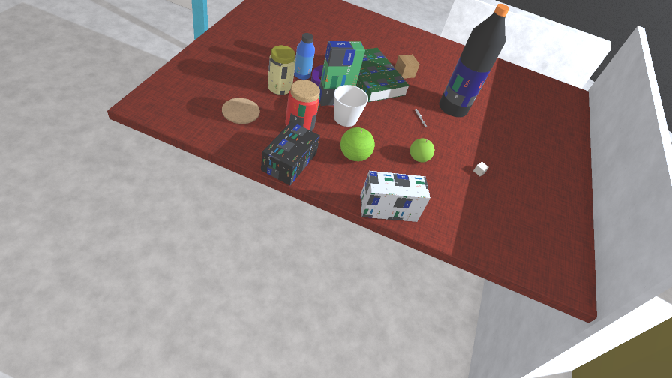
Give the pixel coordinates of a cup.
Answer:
(351,99)

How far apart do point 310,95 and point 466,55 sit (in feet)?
1.423

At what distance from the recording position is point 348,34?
142.8cm

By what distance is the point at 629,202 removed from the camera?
0.959 m

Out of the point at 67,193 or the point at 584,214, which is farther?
the point at 67,193

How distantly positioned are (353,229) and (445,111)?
0.703m

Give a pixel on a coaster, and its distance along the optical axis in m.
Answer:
(241, 110), 1.099 m

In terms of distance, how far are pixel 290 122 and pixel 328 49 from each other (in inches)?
8.36

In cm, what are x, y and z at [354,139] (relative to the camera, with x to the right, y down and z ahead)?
(4.3, -11.4, 100.9)

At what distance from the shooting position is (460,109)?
4.031ft

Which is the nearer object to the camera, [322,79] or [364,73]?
[322,79]

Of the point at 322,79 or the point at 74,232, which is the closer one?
the point at 322,79

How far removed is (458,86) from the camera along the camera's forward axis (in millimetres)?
1181

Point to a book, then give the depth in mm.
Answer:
(380, 77), 1245 mm

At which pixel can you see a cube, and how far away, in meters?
(406,66), 1.290 meters

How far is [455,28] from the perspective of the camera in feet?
7.494

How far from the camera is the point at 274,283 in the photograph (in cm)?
156.9

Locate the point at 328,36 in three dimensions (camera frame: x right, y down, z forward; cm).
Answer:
(-2.5, -48.9, 139.8)

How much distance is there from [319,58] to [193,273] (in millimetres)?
856

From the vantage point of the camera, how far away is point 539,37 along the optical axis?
2.163 meters

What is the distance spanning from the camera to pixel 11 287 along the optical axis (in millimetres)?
1396
